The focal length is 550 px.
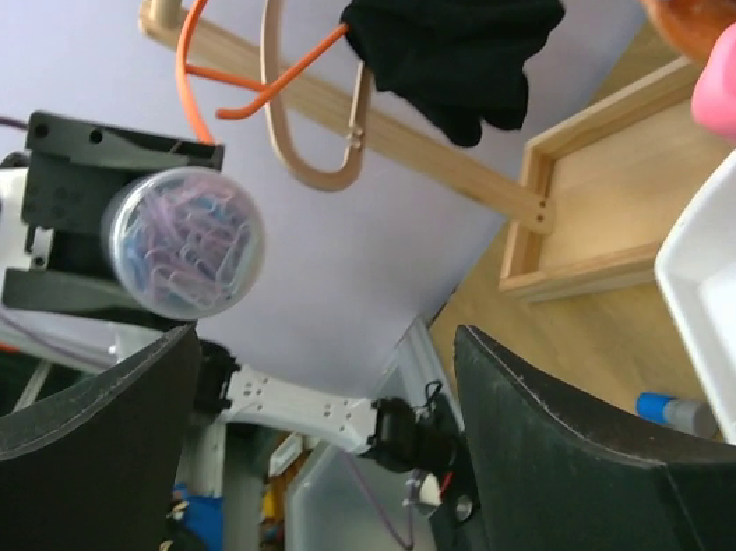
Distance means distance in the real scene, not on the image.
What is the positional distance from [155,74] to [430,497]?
705 millimetres

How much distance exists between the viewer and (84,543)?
0.271 feet

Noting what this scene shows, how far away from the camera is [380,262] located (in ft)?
3.157

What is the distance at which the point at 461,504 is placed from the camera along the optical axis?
731 millimetres

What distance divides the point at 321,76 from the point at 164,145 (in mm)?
541

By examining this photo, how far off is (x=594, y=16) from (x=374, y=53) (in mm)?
543

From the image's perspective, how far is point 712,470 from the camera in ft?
0.150

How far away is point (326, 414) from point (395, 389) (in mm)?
324

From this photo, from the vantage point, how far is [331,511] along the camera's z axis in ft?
3.474

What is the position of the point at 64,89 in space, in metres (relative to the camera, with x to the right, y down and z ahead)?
(-0.427, -0.261, 0.743)

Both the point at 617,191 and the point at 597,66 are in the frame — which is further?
the point at 597,66

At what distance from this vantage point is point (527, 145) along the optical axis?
31.85 inches

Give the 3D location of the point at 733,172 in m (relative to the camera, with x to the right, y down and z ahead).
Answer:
(0.175, -0.049, 0.265)

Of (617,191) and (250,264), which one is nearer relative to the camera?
(250,264)

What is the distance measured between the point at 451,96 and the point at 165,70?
50.2 cm

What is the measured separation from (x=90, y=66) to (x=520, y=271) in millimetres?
656

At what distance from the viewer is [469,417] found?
5.07 inches

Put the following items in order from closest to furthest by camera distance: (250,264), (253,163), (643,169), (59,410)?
(59,410) < (250,264) < (643,169) < (253,163)

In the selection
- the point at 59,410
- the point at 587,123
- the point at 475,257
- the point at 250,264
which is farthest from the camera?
the point at 475,257

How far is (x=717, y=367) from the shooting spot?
278 mm

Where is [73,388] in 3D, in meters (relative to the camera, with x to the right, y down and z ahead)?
(-0.054, 0.021, 0.098)

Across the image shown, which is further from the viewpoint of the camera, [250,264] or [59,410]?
[250,264]

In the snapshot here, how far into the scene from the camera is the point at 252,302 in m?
0.967
